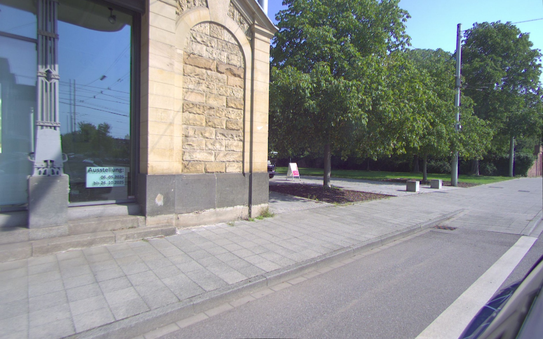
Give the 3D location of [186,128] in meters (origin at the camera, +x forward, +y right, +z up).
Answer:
(5.63, -1.63, 0.73)

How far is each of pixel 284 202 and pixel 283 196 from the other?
1122mm

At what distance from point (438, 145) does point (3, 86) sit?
20.2 metres

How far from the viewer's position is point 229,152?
630 centimetres

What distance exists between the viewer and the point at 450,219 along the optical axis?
311 inches

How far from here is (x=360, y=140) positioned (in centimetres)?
1153

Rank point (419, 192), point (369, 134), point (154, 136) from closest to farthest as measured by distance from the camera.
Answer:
point (154, 136) → point (369, 134) → point (419, 192)

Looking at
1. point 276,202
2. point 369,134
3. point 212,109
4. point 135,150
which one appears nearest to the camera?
point 135,150

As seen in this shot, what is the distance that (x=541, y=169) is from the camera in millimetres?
35490

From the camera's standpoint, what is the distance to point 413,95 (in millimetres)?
9967

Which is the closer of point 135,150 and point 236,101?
point 135,150

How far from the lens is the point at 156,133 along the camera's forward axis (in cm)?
516

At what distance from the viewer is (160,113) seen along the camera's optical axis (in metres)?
5.18

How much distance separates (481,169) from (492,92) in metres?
7.84

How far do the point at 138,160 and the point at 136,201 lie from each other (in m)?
0.77

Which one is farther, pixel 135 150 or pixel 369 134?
pixel 369 134

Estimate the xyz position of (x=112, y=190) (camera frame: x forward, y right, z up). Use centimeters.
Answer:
(513, -284, -43)

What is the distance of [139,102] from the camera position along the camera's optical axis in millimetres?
5456

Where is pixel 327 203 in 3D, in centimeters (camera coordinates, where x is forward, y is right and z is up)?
(887, 189, -114)

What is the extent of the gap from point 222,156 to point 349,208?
425 cm

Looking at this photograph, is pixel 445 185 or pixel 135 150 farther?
pixel 445 185

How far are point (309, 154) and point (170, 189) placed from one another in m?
23.7

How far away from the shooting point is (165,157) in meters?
5.25
